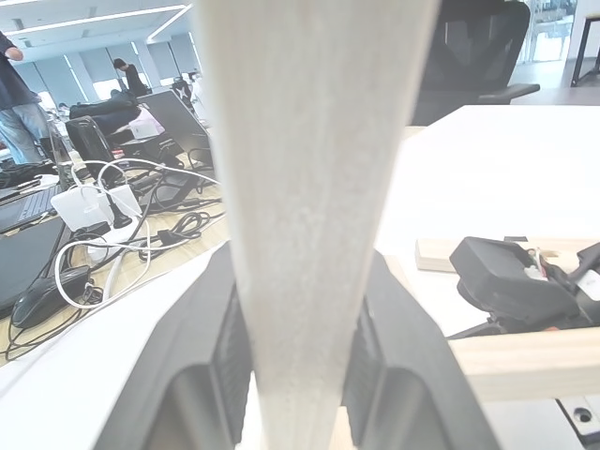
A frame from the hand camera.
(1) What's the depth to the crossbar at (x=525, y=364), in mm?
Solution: 104 mm
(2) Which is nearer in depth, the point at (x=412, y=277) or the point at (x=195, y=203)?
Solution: The point at (x=412, y=277)
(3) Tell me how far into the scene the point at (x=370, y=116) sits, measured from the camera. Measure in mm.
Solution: 42 mm
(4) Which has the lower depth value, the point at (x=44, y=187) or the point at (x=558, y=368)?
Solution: The point at (x=558, y=368)
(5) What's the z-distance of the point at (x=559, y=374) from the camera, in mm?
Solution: 104 mm
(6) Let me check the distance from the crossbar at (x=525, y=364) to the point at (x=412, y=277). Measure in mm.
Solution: 205 mm
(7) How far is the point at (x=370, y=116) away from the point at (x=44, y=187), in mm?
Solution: 1159 mm
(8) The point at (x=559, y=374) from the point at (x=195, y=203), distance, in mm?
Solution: 610 mm
